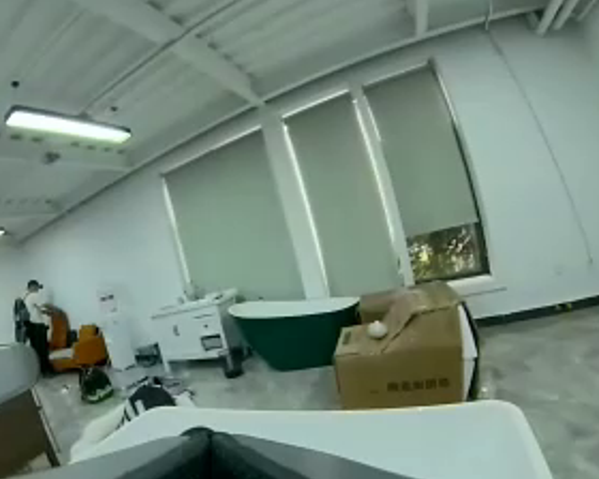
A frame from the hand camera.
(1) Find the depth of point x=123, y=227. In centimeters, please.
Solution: Estimated at 396 cm.
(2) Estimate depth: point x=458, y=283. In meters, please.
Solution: Looks like 2.91 m.
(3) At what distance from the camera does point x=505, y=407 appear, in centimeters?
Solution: It's roughly 81 cm from the lens.
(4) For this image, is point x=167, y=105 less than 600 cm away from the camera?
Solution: yes
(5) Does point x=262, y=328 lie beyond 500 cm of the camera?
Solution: no
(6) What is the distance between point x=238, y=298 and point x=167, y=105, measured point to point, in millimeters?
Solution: The distance is about 2174 mm.
